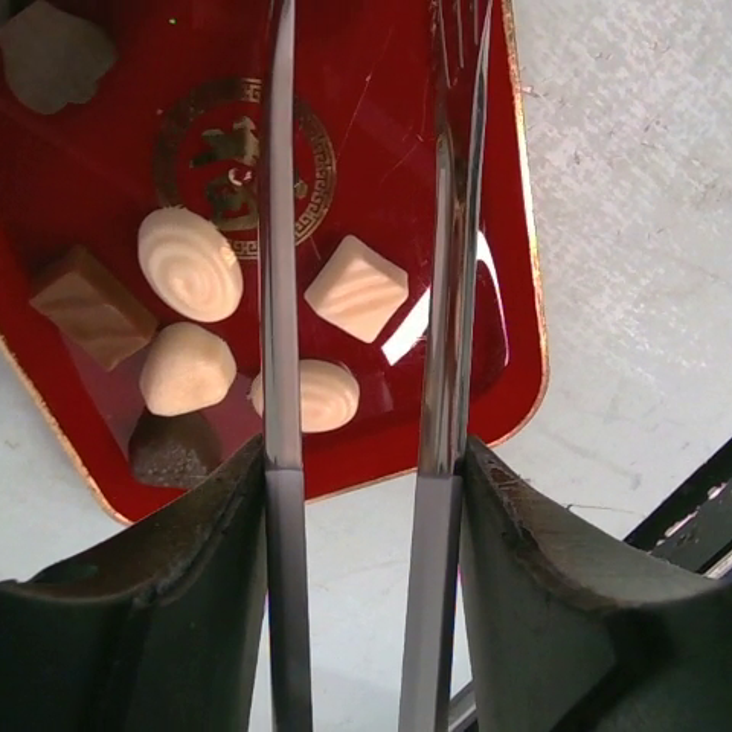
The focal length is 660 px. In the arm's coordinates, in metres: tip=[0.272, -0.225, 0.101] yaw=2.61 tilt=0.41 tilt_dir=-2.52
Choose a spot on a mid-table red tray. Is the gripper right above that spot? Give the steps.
Mid-table red tray: pixel (28, 183)
Where the gripper would land: (328, 310)
Gap right in the image: about -0.086 m
Gap up in the image: about 0.042 m
Image right, in the arm's axes = (cos(yaw), sin(yaw)) = (cos(2.61), sin(2.61)) = (-0.862, 0.507)
Image up, in the arm's axes = (-sin(yaw), cos(yaw)) = (-0.507, -0.862)
Move = gap right * image right + gap up * image up = -0.086 * (-0.862, 0.507) + 0.042 * (-0.507, -0.862) = (0.053, -0.080) m
New position = tip + move = (0.272, -0.225) + (0.053, -0.080) = (0.325, -0.305) m
Length of the move = sqrt(0.053^2 + (-0.080)^2) = 0.096 m
Lined up (within 0.02 m)? 0.096 >= 0.02, so no
